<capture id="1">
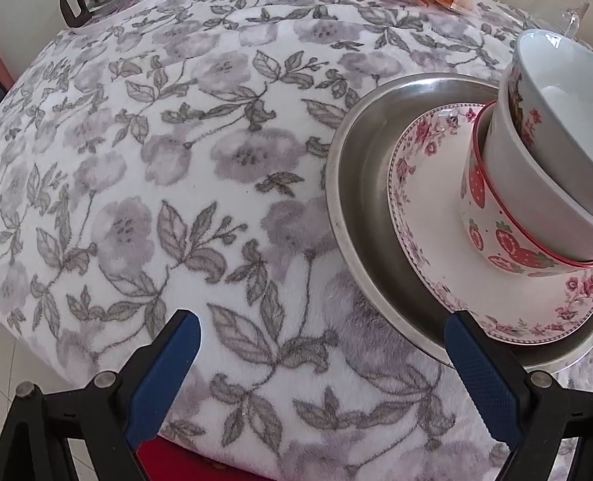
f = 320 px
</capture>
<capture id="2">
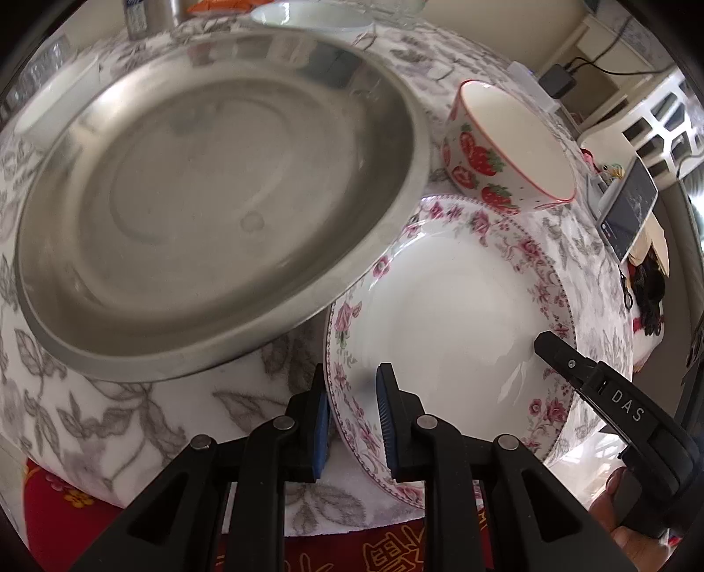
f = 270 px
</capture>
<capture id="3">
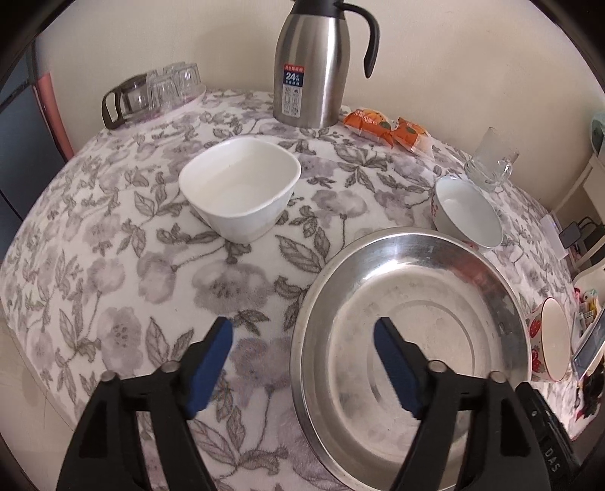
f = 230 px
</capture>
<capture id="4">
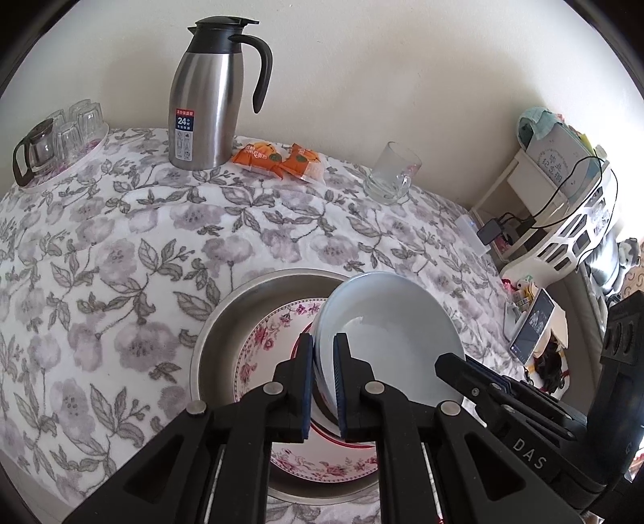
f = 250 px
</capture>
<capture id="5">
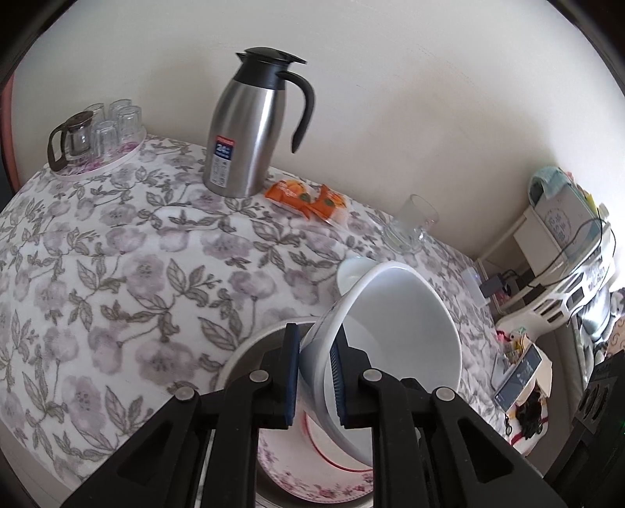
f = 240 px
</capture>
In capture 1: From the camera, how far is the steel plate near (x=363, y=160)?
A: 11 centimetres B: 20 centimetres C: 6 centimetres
B: 20 centimetres
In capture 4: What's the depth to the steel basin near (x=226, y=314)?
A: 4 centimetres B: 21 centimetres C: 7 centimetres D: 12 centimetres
B: 21 centimetres
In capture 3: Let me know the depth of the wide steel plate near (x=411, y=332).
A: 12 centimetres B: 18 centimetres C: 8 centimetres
B: 18 centimetres
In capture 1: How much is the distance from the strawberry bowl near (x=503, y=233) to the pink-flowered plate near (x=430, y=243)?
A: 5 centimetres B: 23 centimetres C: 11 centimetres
A: 5 centimetres
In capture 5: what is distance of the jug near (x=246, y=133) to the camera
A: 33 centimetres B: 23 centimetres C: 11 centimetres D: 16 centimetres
A: 33 centimetres
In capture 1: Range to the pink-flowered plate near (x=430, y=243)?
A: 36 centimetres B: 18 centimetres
B: 18 centimetres
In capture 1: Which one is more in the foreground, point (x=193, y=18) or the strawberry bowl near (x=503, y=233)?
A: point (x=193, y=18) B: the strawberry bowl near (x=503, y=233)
B: the strawberry bowl near (x=503, y=233)
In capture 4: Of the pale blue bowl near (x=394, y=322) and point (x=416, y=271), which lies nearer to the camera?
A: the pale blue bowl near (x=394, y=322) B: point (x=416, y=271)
A: the pale blue bowl near (x=394, y=322)
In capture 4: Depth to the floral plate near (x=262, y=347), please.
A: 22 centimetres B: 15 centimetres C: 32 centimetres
A: 22 centimetres
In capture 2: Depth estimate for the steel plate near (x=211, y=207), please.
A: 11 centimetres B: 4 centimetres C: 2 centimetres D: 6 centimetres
A: 11 centimetres
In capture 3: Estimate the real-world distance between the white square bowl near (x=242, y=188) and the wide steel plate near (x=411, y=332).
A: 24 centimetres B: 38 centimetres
A: 24 centimetres
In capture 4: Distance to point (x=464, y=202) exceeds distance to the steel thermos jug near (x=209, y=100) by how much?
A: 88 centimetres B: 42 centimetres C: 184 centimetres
B: 42 centimetres
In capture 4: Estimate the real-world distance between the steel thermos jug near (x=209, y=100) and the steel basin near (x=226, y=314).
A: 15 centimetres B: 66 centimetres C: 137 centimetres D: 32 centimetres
D: 32 centimetres
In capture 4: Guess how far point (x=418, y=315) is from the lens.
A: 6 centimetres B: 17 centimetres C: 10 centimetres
B: 17 centimetres
